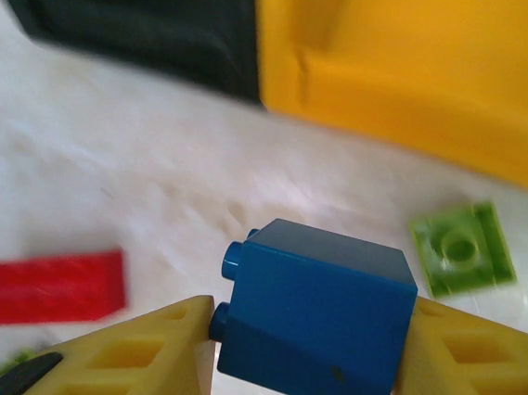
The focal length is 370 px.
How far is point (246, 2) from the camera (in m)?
0.113
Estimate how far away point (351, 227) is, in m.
0.167
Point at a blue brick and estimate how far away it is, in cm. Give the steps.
Location: (314, 321)
Edges: (232, 293), (404, 337)
Span in the image = sqrt((404 - 232)^2 + (337 - 293)^2) = 178 px
Physical span ≈ 3.7 cm
Distance from the camera = focal length * physical span / span in the image = 370 * 3.7 / 178 = 7.7 cm
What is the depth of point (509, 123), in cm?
11.4
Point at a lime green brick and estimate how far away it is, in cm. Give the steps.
Location: (460, 242)
Edges: (421, 262), (504, 239)
Span in the image = sqrt((504 - 421)^2 + (262 - 239)^2) = 86 px
Physical span ≈ 3.0 cm
Distance from the camera = focal length * physical span / span in the image = 370 * 3.0 / 86 = 12.9 cm
